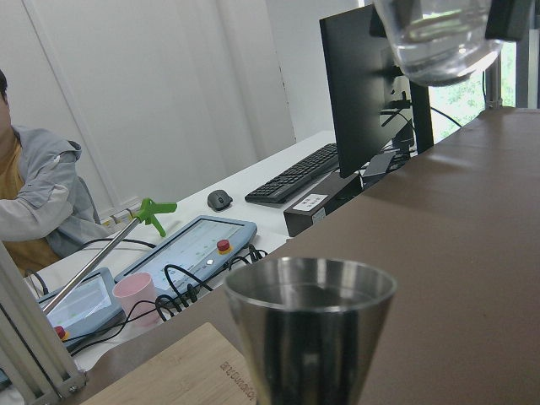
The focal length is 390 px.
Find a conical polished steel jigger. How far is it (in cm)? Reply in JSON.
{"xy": [310, 315], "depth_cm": 9.2}
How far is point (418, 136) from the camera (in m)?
0.949
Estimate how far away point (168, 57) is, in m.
2.447
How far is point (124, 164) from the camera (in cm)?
242.2
